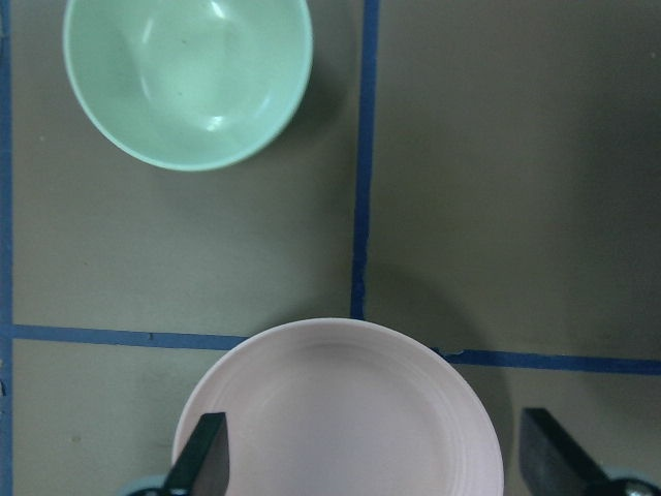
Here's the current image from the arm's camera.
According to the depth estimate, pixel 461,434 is 0.30 m from the camera.
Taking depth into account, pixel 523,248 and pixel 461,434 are 0.13 m apart.
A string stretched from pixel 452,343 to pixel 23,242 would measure 0.30 m.
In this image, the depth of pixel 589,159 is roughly 0.31 m.
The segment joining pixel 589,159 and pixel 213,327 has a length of 0.27 m.
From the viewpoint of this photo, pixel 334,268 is 0.32 m away.
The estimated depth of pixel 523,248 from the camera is 0.31 m.
